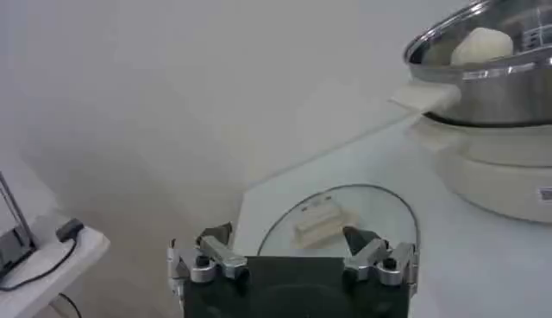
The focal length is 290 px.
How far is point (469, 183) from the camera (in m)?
0.38
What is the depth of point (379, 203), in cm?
50.9
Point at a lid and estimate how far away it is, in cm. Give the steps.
Pixel: (365, 206)
Endpoints: (266, 236), (410, 207)
Size in the image = sqrt((410 - 266)**2 + (236 - 207)**2) = 147 px
Real size ~ 27.7 cm
Depth = focal length * real size / size in the image = 290 * 27.7 / 147 = 54.6 cm
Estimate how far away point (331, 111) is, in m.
0.70
